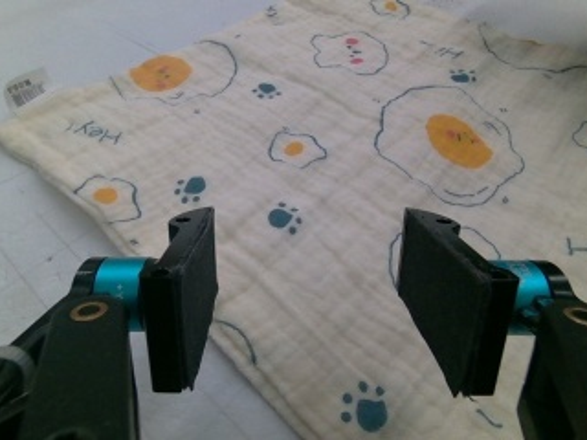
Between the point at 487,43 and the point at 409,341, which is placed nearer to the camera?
the point at 409,341

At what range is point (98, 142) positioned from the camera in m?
0.201

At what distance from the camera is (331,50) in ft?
0.878

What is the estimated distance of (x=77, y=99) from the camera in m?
0.223

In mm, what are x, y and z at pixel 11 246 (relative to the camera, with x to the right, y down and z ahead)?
(-118, 11, 158)

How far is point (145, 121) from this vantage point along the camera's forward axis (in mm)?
213

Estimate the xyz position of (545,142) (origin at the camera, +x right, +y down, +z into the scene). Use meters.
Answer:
(0.131, -0.041, 0.214)

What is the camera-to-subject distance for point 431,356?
0.138 metres

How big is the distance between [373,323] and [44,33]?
0.974 ft

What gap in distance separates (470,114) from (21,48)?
0.961ft

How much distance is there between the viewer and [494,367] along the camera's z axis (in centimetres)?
7.3

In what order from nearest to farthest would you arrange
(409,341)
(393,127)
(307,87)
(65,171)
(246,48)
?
1. (409,341)
2. (65,171)
3. (393,127)
4. (307,87)
5. (246,48)

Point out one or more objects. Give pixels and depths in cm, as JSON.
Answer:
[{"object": "cloth", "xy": [321, 156], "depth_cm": 20.0}]

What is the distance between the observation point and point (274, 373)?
13.2 centimetres

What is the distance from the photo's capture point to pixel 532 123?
223mm

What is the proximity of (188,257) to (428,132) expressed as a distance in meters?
0.173

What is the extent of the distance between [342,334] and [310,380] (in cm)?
2.0

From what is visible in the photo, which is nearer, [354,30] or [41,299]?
[41,299]
